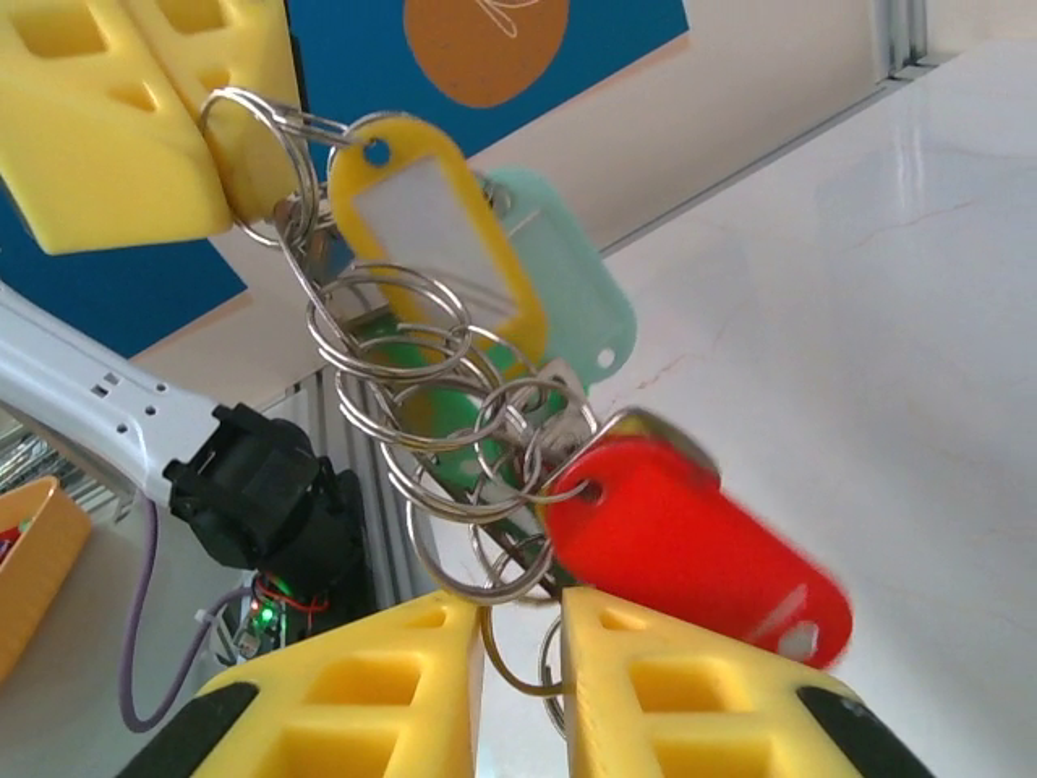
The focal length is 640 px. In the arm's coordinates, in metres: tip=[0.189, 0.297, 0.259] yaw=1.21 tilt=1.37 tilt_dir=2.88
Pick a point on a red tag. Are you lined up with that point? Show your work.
Red tag: at (660, 542)
Going straight down, the gripper lands: below the image
Offset right in the image ≈ 0.022 m
Offset up in the image ≈ 0.010 m
Image right, in the arm's axes = (cos(yaw), sin(yaw)) = (cos(1.21), sin(1.21)) = (0.353, 0.936)
Image up, in the arm's axes = (-sin(yaw), cos(yaw)) = (-0.936, 0.353)
Move = offset right × image right + offset up × image up = 0.022 × (0.353, 0.936) + 0.010 × (-0.936, 0.353) = (-0.002, 0.024) m
Goal = tip + move = (0.189, 0.297) + (-0.002, 0.024) = (0.187, 0.321) m
Distance to move = √((-0.002)² + 0.024²) = 0.024 m
Lined up (within 0.02 m)? 0.024 ≥ 0.02, so no
